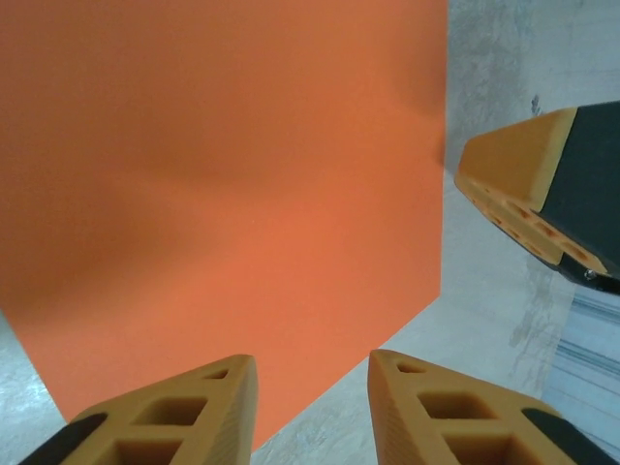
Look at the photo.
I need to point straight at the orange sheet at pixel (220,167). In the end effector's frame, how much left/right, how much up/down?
Left: 2.8cm, up: 3.8cm.

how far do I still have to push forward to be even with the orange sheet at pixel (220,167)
4.6cm.

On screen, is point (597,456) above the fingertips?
No.

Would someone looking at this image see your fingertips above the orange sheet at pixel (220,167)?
No.

